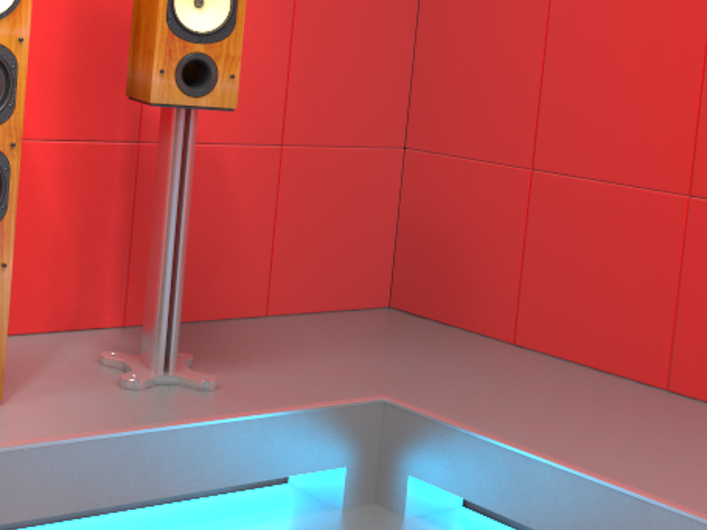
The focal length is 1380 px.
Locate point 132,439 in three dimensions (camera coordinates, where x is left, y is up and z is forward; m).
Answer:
(0.44, -0.35, 2.79)

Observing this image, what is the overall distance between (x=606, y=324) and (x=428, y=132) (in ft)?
2.71

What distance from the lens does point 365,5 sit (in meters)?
4.07

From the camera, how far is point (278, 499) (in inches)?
128

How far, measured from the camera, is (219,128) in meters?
3.78

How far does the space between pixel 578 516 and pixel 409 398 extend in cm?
55

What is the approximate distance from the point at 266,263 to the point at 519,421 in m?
1.06

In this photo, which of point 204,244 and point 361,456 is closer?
point 361,456

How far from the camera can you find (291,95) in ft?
12.9

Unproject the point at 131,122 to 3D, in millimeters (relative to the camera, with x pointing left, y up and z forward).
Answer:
(583, 375, 3579)

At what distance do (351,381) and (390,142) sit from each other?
1086 mm

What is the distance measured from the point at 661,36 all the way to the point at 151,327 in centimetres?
151

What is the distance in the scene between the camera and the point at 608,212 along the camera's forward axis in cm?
376

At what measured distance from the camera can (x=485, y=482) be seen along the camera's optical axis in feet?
10.0

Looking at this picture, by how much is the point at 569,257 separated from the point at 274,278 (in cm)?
83

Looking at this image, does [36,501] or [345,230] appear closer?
[36,501]

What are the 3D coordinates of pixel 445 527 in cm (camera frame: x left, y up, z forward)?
(-20, -58, 321)

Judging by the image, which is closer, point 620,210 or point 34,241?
point 34,241

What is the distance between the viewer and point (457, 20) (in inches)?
162

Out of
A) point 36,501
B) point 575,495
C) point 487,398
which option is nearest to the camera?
point 36,501

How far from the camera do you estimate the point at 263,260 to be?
13.1 ft

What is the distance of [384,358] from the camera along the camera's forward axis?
12.1 ft

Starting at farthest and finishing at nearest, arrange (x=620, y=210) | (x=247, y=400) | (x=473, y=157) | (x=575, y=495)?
(x=473, y=157) → (x=620, y=210) → (x=247, y=400) → (x=575, y=495)
